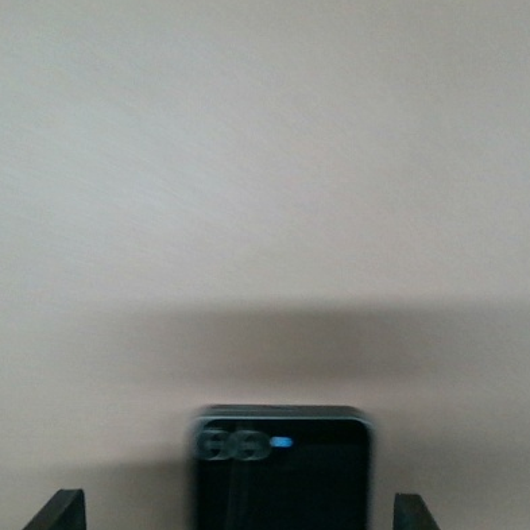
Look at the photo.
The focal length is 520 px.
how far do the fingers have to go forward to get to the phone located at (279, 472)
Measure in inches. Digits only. 1.2
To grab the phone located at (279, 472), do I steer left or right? right
